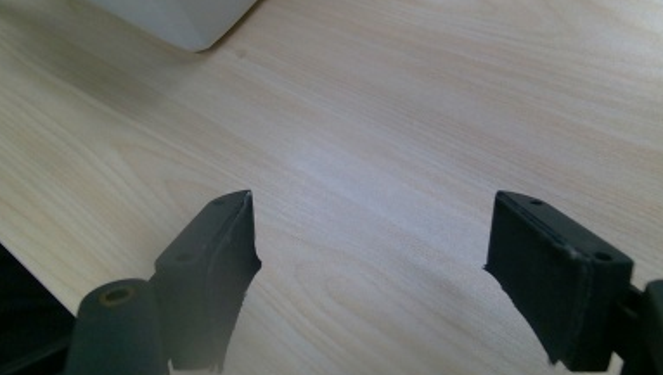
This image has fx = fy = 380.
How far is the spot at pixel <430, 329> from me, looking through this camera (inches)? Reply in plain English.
Approximately 5.6 inches.

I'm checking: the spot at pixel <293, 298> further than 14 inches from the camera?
No

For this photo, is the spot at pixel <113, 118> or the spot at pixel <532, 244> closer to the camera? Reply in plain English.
The spot at pixel <532, 244> is nearer.

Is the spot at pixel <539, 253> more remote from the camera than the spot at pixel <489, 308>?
No

